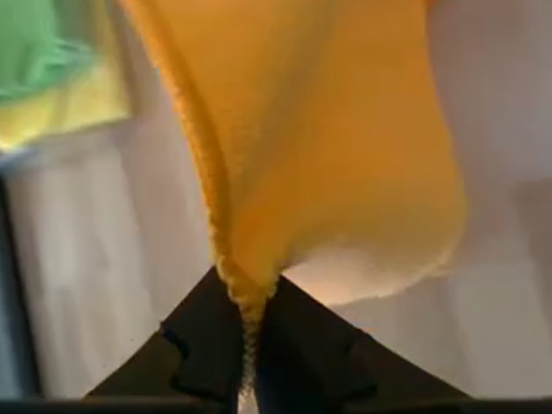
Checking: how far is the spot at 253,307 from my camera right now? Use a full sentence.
From the viewpoint of this photo, the spot at 253,307 is 88 millimetres away.
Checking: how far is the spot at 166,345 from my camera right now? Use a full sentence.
From the viewpoint of this photo, the spot at 166,345 is 70 millimetres away.
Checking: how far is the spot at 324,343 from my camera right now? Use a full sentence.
From the viewpoint of this photo, the spot at 324,343 is 74 millimetres away.
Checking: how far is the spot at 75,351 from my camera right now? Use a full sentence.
From the viewpoint of this photo, the spot at 75,351 is 473 millimetres away.
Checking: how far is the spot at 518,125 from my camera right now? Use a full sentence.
From the viewpoint of this photo, the spot at 518,125 is 361 millimetres away.
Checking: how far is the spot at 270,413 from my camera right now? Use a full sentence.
From the viewpoint of this photo, the spot at 270,413 is 87 millimetres away.
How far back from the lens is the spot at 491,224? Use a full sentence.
The camera sees the spot at 491,224 at a depth of 368 millimetres.
